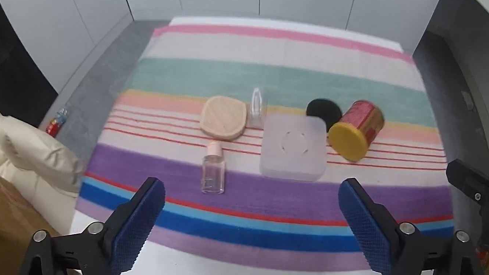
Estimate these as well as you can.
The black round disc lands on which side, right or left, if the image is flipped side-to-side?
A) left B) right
A)
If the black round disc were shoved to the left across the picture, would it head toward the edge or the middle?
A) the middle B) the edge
A)
